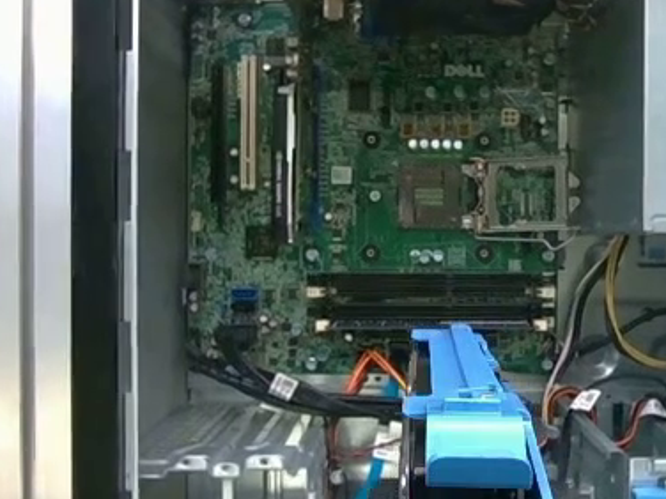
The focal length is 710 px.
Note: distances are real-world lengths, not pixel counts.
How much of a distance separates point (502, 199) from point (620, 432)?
16.8 cm

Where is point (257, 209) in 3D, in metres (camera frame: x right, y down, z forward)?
(-0.048, -0.026, 0.473)

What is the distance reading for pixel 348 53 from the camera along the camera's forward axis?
46.7 cm

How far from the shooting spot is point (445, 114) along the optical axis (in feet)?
1.511

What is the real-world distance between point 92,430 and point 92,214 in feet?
0.310

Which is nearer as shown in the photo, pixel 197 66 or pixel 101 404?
pixel 101 404

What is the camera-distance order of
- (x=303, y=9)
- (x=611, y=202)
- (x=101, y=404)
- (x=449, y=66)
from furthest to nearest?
(x=449, y=66) → (x=303, y=9) → (x=611, y=202) → (x=101, y=404)

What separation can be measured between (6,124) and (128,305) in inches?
9.88

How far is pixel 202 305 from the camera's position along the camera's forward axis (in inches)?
18.61

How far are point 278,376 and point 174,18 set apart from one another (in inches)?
9.08

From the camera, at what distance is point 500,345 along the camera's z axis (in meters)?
0.458

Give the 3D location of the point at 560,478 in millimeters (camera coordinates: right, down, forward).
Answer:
(131, 133, 392)

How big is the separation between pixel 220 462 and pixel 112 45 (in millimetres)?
195

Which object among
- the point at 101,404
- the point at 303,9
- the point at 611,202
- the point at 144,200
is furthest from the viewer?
the point at 303,9

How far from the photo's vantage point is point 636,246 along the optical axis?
0.460 meters

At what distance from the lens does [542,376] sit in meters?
0.460

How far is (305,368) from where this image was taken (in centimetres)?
47.1

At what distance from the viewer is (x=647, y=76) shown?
0.312m

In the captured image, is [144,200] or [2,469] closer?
[144,200]

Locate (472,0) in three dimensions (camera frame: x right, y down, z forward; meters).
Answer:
(0.071, -0.128, 0.353)

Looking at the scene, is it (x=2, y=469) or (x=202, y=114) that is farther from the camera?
(x=2, y=469)

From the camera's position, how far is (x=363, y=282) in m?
0.461
